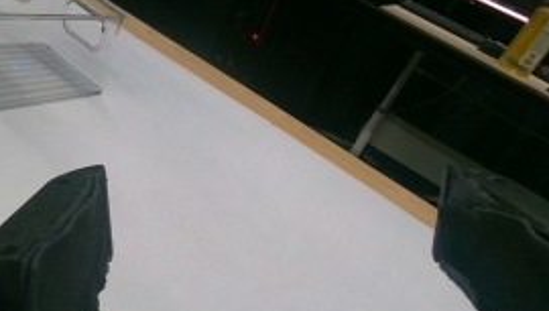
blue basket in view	False
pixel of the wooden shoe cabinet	Not in this picture
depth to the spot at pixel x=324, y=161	46 centimetres
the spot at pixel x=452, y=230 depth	10 centimetres
